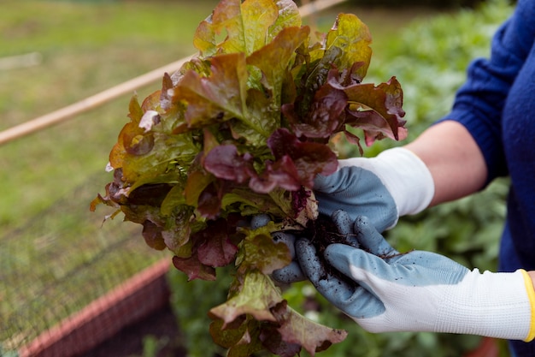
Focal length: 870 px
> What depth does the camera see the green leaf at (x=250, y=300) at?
I'd say 1000 millimetres.
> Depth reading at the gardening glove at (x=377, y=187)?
The camera is 1223 millimetres from the gardening glove at (x=377, y=187).
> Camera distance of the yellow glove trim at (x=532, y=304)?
Somewhere near 1065 millimetres.
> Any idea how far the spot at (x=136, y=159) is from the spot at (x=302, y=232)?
About 258 millimetres.
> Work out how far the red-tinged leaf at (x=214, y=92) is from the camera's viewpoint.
Roughly 970 millimetres.
